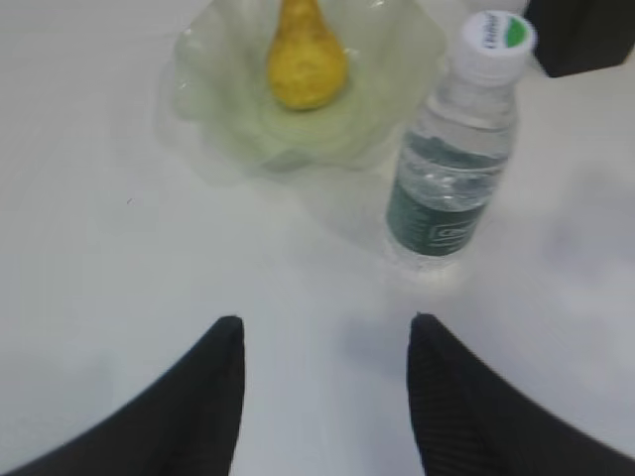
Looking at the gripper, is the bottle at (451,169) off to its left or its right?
Right
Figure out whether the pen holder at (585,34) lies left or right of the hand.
Right
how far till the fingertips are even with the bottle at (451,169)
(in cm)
About 14.2 centimetres
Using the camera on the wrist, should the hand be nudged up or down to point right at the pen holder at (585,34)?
Up
